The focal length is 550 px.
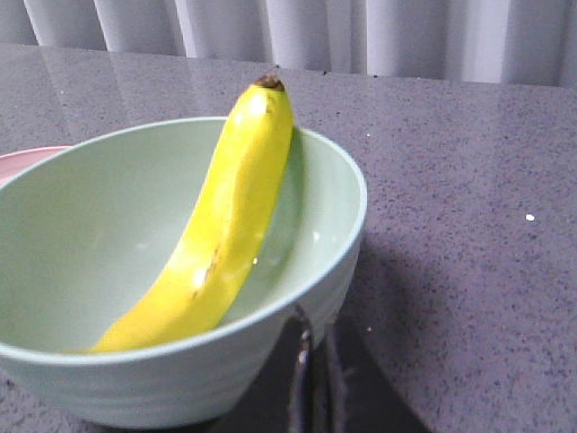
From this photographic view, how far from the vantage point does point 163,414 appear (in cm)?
21.6

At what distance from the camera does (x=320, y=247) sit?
0.313 metres

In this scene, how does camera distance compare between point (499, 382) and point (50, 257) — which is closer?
point (499, 382)

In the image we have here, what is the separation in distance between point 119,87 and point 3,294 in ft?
1.485

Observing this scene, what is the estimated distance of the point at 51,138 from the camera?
1.889ft

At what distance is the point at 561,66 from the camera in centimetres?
57.5

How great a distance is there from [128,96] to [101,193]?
1.132ft

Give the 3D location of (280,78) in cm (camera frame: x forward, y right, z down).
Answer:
(66.4, -0.9, -16.6)

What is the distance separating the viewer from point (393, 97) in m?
0.587

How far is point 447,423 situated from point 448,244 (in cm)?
13.9

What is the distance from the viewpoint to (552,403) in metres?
0.263

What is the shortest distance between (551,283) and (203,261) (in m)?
0.207

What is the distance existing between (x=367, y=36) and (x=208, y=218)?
0.411 m

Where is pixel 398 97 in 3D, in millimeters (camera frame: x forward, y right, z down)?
(586, 117, -127)

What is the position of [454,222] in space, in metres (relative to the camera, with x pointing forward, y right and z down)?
(0.391, 0.119, 0.004)

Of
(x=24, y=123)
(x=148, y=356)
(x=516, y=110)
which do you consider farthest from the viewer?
(x=24, y=123)

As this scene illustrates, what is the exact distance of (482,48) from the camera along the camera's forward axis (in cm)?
58.5

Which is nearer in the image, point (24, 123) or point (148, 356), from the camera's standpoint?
point (148, 356)

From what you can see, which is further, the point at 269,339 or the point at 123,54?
the point at 123,54

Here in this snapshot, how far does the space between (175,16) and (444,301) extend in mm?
549

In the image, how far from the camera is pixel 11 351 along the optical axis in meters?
0.197

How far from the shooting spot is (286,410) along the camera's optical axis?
7.9 centimetres

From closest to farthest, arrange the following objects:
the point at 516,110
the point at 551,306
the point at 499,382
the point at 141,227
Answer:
the point at 499,382, the point at 551,306, the point at 141,227, the point at 516,110
